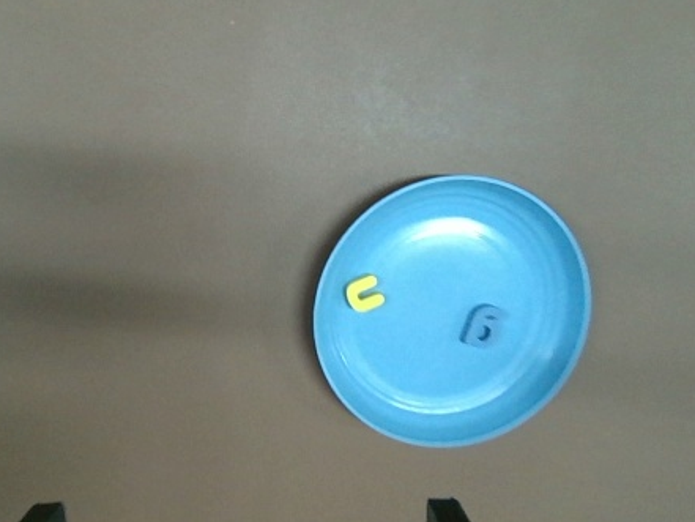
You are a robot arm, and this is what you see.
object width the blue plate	20 centimetres
